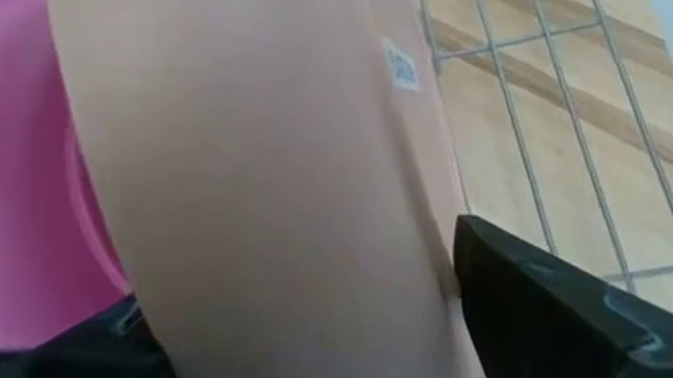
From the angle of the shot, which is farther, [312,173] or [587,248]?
[587,248]

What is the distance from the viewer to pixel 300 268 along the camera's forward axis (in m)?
0.071

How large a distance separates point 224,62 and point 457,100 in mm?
229

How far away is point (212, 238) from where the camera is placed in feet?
0.217

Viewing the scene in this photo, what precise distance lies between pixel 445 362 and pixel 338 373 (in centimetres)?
2.5

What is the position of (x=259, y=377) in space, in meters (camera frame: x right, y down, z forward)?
(-0.010, 0.025, 0.072)

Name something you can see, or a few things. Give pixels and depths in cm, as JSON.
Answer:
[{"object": "tan plate", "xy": [266, 149], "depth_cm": 6.6}]

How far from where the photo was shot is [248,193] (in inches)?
2.61

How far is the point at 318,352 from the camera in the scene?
75mm

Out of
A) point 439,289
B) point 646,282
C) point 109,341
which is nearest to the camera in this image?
point 109,341

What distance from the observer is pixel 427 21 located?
0.282 meters

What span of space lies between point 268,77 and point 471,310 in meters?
0.058

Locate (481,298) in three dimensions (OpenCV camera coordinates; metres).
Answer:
(0.025, 0.019, 0.093)

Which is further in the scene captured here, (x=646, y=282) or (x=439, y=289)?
(x=646, y=282)

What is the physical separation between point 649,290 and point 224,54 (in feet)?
0.820

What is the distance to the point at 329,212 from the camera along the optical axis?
0.235 ft

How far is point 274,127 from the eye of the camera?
6.6 cm

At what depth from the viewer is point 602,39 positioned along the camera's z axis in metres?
0.271
